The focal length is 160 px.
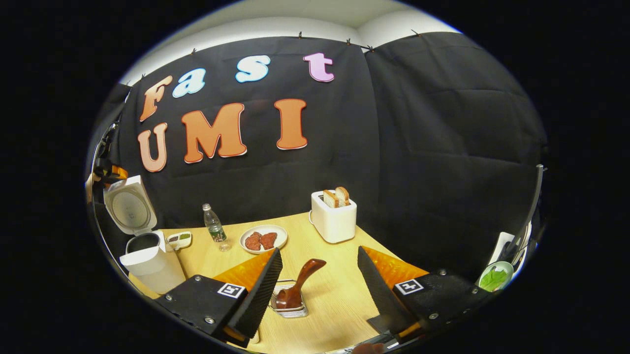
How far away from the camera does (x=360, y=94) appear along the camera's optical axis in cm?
81.2

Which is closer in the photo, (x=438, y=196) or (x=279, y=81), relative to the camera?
(x=438, y=196)

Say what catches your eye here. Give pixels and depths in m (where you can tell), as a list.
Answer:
- dark wooden spoon [310, 269]: 0.228 m
- water bottle [214, 230]
- small two-part dish [179, 239]
- white rice cooker [150, 263]
- wire chopstick holder [291, 310]

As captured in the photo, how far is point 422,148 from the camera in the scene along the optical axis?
24.92 inches

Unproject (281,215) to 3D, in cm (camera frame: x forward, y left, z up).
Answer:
(86.1, 20.0, -22.3)

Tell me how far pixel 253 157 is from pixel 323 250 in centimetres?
58.3

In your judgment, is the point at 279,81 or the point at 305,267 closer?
the point at 305,267

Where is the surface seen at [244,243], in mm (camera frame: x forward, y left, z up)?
(541, 292, -290)

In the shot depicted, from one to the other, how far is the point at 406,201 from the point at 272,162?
75.2 cm

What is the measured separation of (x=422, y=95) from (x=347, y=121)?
477mm

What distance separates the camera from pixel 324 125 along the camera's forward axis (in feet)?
2.658

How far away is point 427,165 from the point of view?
62.2cm

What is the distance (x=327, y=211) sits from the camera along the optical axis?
0.504 m

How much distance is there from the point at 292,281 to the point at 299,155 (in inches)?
25.95

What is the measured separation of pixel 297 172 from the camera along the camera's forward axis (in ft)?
2.725

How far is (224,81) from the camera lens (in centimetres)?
56.9

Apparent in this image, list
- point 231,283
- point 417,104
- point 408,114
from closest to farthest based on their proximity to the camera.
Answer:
point 231,283 < point 417,104 < point 408,114

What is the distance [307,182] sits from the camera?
2.834 ft
